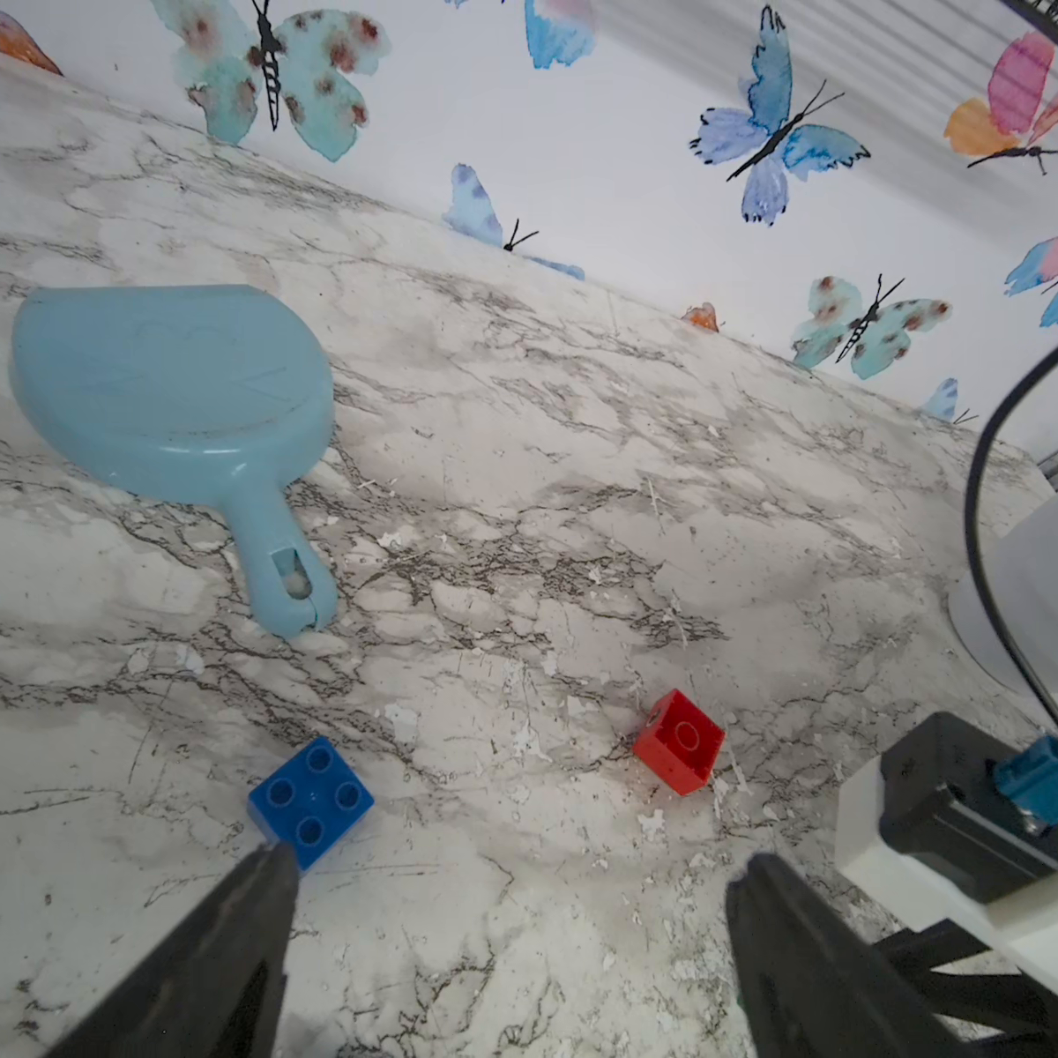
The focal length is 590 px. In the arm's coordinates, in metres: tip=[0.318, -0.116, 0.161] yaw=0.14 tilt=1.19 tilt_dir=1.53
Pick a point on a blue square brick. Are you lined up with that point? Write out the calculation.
Blue square brick: at (315, 799)
Spot straight below the gripper: (338, 970)
Offset right in the image ≈ -0.020 m
Offset up in the image ≈ 0.044 m
Image right, in the arm's axes = (cos(yaw), sin(yaw)) = (cos(0.14), sin(0.14)) = (0.990, 0.140)
Image up, in the arm's axes = (-sin(yaw), cos(yaw)) = (-0.140, 0.990)
Move = offset right × image right + offset up × image up = -0.020 × (0.990, 0.140) + 0.044 × (-0.140, 0.990) = (-0.026, 0.041) m
Target = tip + move = (0.318, -0.116) + (-0.026, 0.041) = (0.292, -0.075) m
Distance to move = √((-0.026)² + 0.041²) = 0.049 m
Lined up (within 0.02 m)? 0.049 ≥ 0.02, so no
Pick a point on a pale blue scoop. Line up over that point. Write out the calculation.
Pale blue scoop: at (174, 387)
Spot straight below the gripper: (338, 970)
Offset right in the image ≈ -0.115 m
Offset up in the image ≈ 0.202 m
Image right, in the arm's axes = (cos(yaw), sin(yaw)) = (cos(0.14), sin(0.14)) = (0.990, 0.140)
Image up, in the arm's axes = (-sin(yaw), cos(yaw)) = (-0.140, 0.990)
Move = offset right × image right + offset up × image up = -0.115 × (0.990, 0.140) + 0.202 × (-0.140, 0.990) = (-0.142, 0.184) m
Target = tip + move = (0.318, -0.116) + (-0.142, 0.184) = (0.176, 0.068) m
Distance to move = √((-0.142)² + 0.184²) = 0.232 m
Lined up already (within 0.02 m)? 0.232 ≥ 0.02, so no
